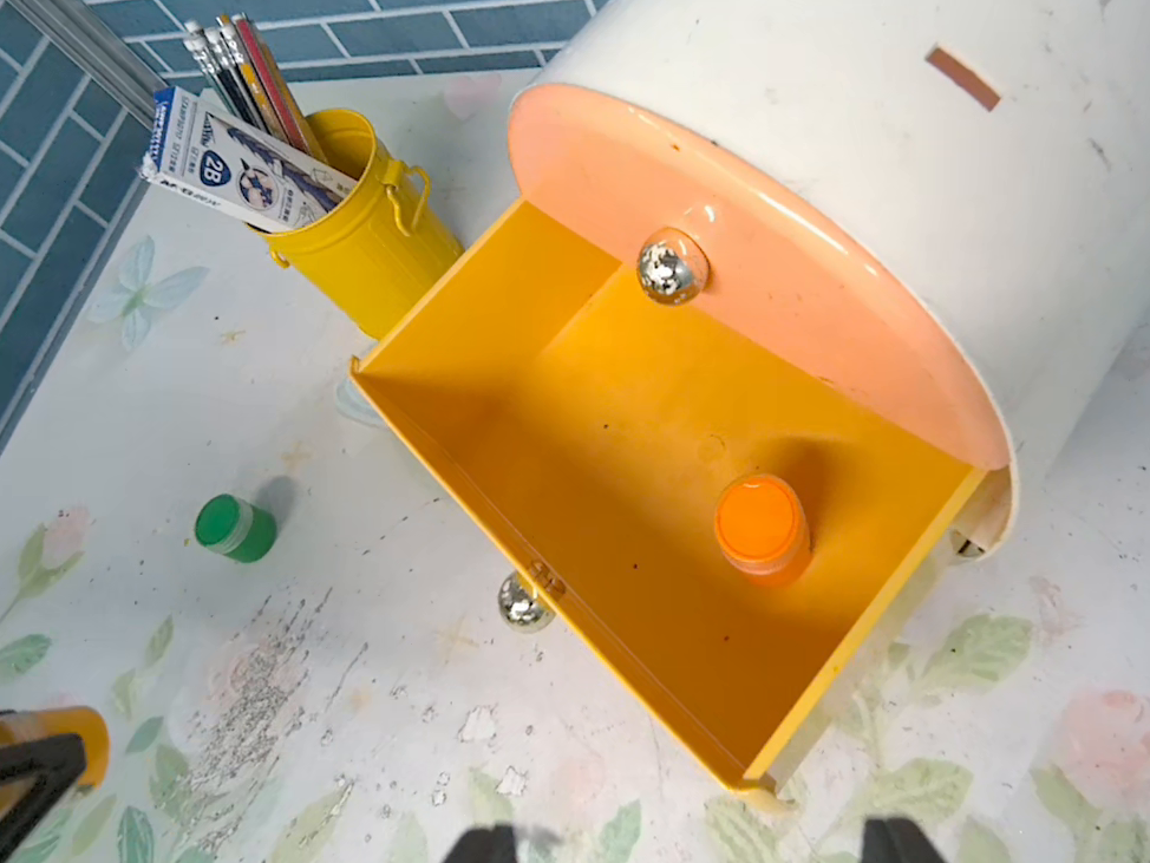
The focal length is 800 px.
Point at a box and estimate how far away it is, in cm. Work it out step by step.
Pixel: (217, 159)
Edges: (221, 209), (259, 132)
Size in the image = √((259 − 221)² + (209 − 132)²) = 86 px
Real size ≈ 4.8 cm
Distance from the camera = focal length × real size ÷ size in the image = 800 × 4.8 ÷ 86 = 44.7 cm
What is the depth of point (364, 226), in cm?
48.2
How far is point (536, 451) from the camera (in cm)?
37.5
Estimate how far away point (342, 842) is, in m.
0.423
